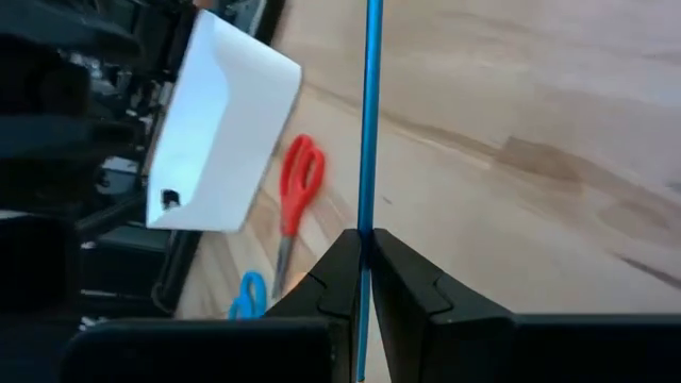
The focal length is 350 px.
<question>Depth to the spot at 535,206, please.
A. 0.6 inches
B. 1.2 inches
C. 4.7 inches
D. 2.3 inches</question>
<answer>C.</answer>
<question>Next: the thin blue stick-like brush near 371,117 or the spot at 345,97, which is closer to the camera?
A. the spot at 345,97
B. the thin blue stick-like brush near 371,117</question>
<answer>B.</answer>
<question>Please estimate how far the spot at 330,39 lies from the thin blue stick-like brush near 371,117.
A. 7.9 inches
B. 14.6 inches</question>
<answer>A.</answer>
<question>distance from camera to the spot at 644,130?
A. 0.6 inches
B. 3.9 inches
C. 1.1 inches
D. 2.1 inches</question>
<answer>B.</answer>
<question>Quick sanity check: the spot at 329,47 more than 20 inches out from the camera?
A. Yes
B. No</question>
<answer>B.</answer>
